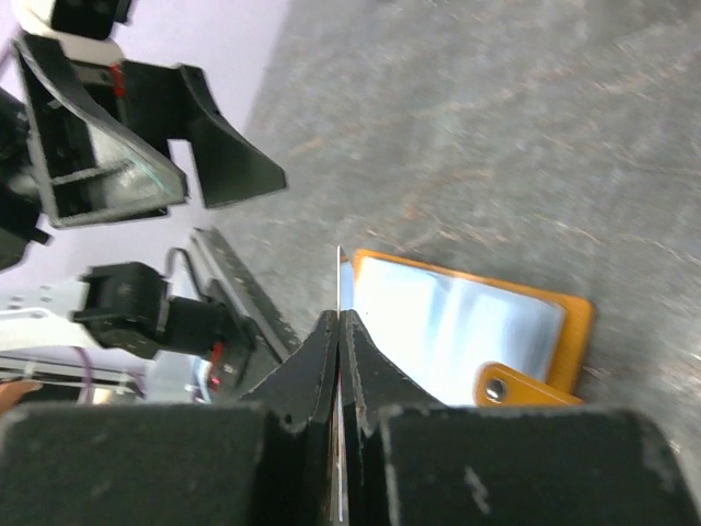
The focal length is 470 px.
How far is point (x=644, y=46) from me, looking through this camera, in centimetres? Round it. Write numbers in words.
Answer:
twenty-one centimetres
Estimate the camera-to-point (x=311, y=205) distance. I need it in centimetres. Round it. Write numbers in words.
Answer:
forty-five centimetres
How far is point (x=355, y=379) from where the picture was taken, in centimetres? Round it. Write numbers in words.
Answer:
nine centimetres
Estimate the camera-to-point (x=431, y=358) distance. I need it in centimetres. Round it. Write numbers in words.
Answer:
twenty-six centimetres
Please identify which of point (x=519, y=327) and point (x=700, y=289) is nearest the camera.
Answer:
point (x=700, y=289)
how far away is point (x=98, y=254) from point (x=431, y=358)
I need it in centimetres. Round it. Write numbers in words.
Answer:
sixty-eight centimetres
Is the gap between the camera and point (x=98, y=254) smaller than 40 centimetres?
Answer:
no
